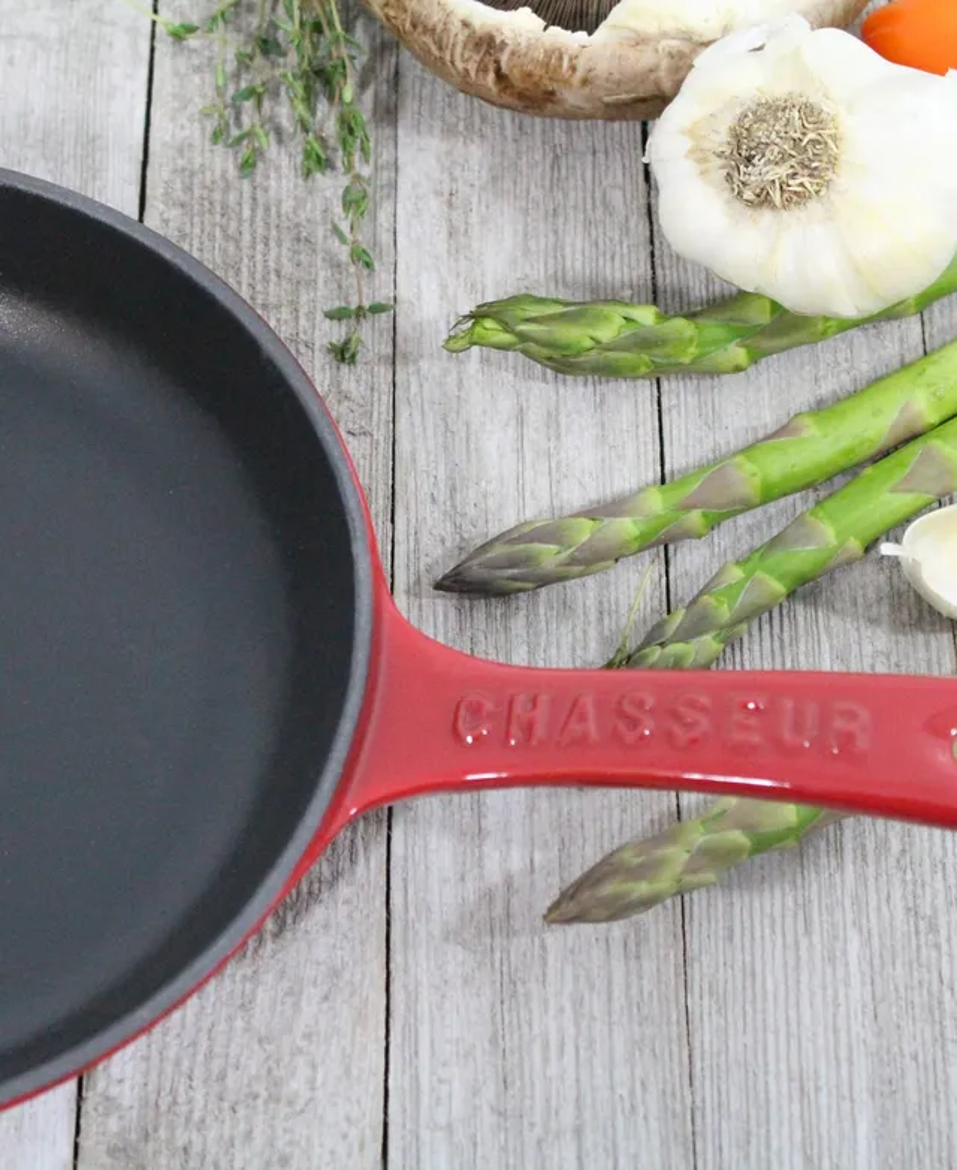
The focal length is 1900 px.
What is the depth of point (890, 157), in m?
0.418
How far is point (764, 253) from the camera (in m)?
0.425
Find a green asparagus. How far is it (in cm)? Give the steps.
Location: (685, 858)
Edges: (548, 914), (838, 813)
Size in the image = √((838 - 548)² + (914 - 813)²) = 307 px
Real size ≈ 6.9 cm
Depth = focal length · real size / size in the image = 1900 · 6.9 / 307 = 42.7 cm
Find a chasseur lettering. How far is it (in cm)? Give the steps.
Location: (664, 723)
Edges: (455, 717), (871, 726)
Size in the image = √((871 - 455)² + (726 - 717)²) = 416 px
Real size ≈ 8.2 cm
Depth = focal length · real size / size in the image = 1900 · 8.2 / 416 = 37.5 cm
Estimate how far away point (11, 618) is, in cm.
42.5
